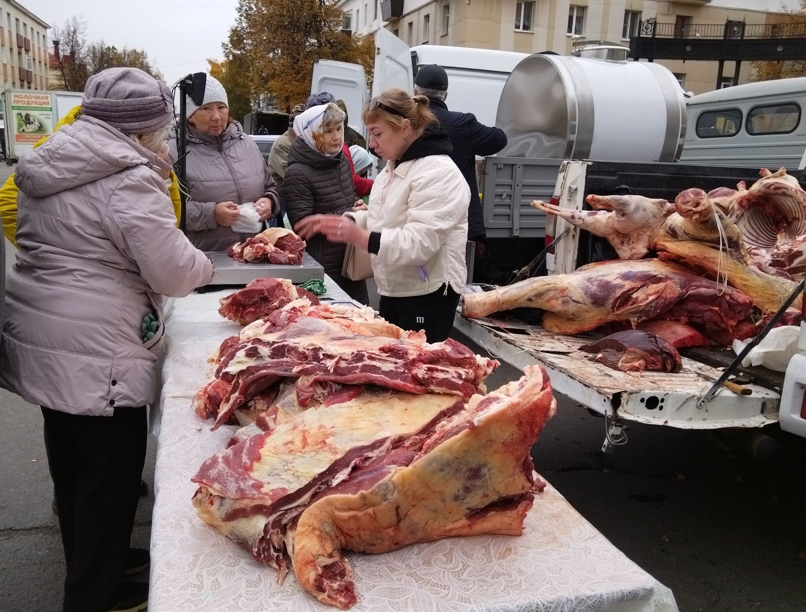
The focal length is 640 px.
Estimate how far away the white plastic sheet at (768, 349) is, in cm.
281.8
